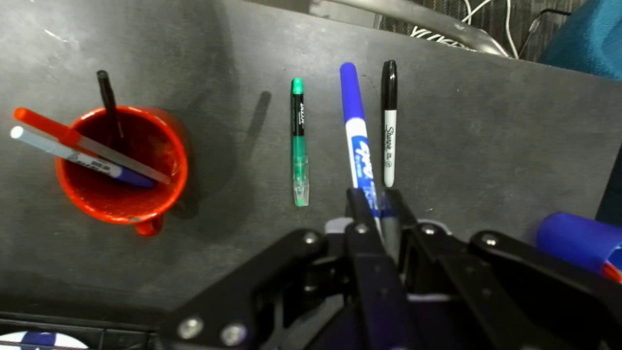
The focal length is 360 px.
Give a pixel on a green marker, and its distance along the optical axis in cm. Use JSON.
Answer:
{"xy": [298, 141], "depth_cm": 36.2}

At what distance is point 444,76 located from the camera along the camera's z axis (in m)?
0.39

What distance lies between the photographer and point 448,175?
42.0 cm

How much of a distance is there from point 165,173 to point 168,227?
0.194 ft

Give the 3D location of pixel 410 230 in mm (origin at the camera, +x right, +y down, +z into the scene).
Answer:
(36, 20, 131)

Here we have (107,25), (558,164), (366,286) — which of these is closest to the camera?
(366,286)

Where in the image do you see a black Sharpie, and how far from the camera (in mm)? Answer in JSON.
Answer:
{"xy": [389, 126], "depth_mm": 377}

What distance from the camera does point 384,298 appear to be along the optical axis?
3.35 inches

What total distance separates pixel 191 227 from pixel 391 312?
327 millimetres

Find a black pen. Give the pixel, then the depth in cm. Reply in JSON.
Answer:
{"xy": [107, 94], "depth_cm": 23.1}

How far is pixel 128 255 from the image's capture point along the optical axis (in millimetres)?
365

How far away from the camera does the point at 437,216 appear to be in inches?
16.96

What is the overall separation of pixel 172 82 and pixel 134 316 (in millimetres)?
250

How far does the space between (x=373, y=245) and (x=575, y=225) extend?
438 mm

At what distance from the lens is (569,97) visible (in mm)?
428

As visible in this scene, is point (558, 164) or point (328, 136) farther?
point (558, 164)

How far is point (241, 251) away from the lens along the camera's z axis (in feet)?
1.28

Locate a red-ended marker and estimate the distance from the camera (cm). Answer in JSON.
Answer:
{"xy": [48, 126], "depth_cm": 22.9}

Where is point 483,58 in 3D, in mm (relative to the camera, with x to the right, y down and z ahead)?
(189, -130, 393)

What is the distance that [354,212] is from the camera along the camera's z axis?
147mm

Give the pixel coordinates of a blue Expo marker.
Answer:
(359, 131)
